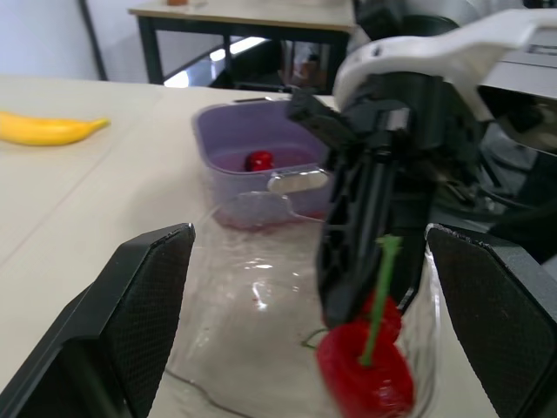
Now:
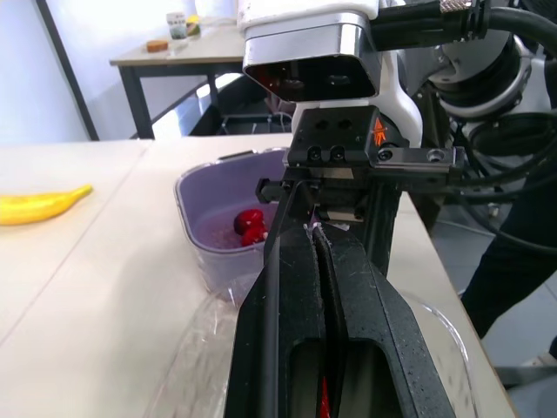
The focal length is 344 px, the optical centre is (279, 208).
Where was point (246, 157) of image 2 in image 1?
[260, 102]
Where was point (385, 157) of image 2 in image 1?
moved
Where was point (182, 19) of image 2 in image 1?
out of view
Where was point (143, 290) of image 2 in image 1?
[155, 209]
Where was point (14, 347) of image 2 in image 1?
[37, 242]
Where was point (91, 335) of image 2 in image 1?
[107, 240]
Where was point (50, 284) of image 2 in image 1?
[69, 197]
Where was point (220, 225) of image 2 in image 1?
[230, 163]
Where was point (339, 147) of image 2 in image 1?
moved
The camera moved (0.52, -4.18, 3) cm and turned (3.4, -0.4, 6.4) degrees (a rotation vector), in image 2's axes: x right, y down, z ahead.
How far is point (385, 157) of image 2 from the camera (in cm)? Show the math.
Same point in image 1: it moved, so can't triangulate
Depth by eye ≈ 13.5 cm
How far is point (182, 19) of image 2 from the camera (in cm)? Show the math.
Same point in image 1: out of view, so can't triangulate
Depth by eye ≈ 120.9 cm
